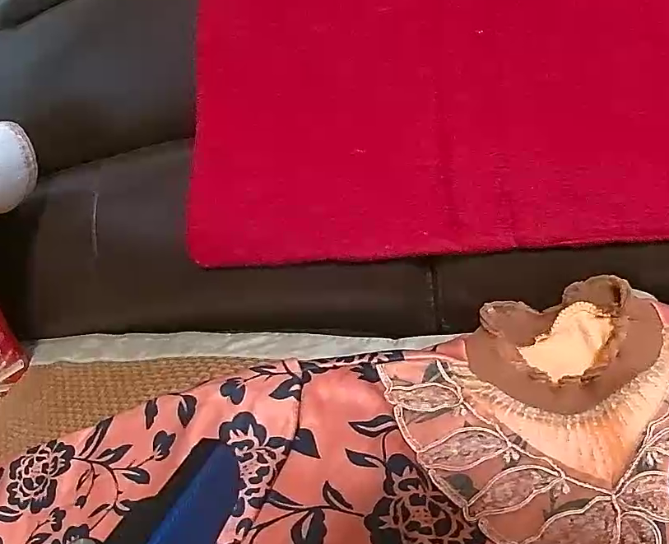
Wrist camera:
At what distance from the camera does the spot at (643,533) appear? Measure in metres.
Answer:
0.194 metres
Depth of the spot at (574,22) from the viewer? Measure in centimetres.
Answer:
36.1 centimetres
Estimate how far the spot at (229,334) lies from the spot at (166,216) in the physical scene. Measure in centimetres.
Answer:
12.7 centimetres
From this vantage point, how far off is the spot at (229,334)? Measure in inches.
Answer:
18.3 inches
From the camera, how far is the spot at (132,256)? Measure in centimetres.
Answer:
47.8 centimetres
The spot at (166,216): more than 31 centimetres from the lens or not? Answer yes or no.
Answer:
yes
